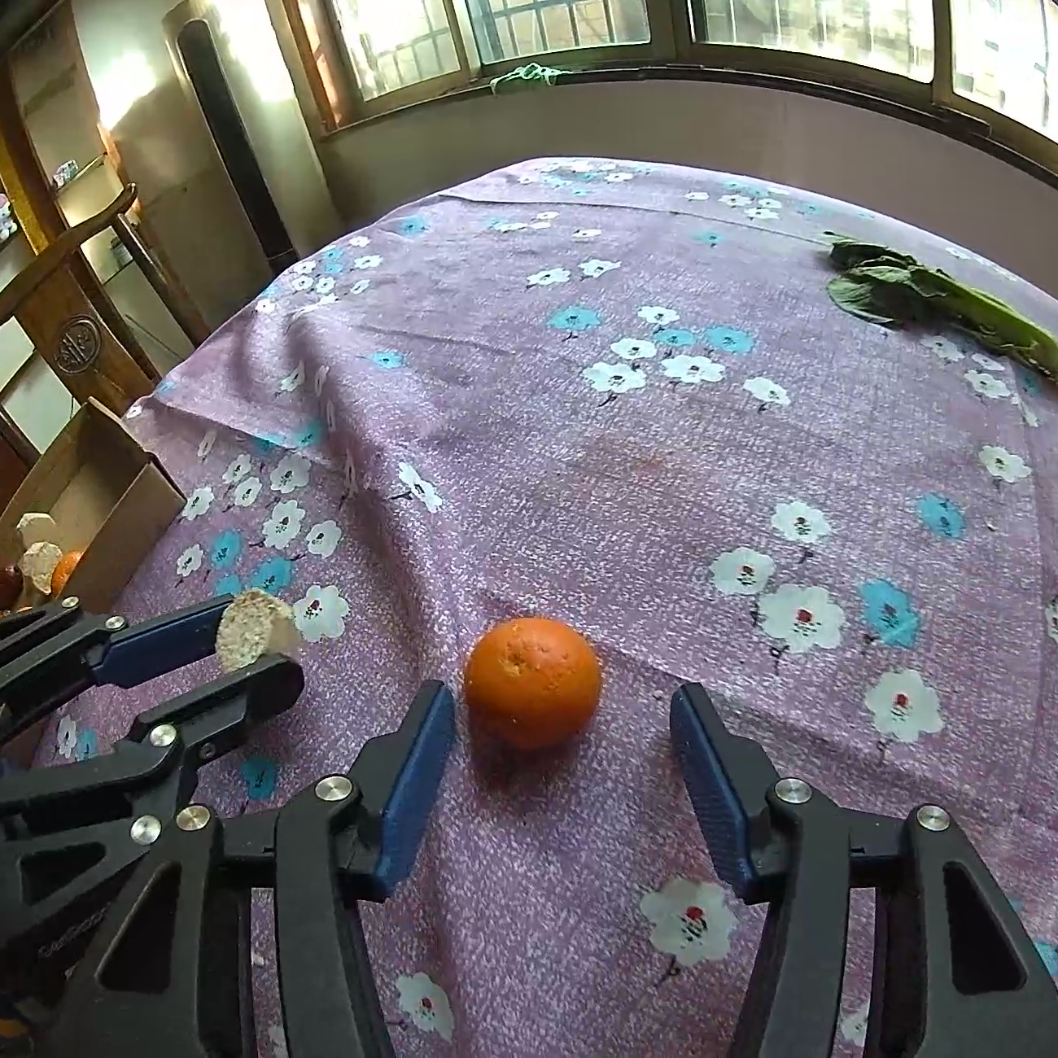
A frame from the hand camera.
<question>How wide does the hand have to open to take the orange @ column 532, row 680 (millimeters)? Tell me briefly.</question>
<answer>Edge to edge, the orange @ column 532, row 680 spans 34 millimeters.</answer>
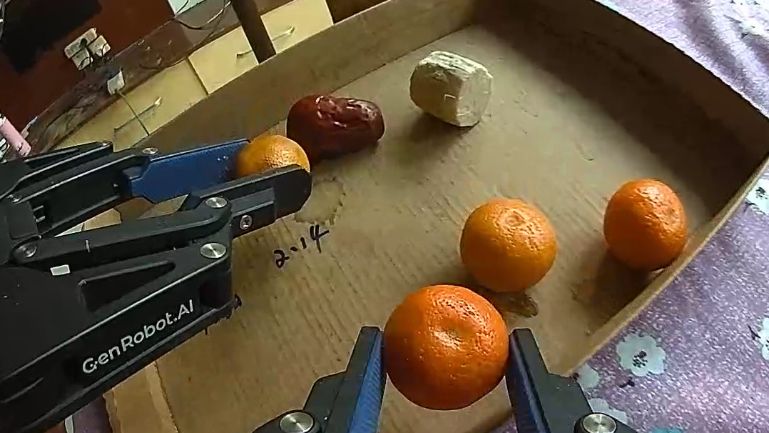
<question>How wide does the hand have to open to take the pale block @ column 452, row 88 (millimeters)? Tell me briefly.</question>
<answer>Edge to edge, the pale block @ column 452, row 88 spans 40 millimeters.</answer>
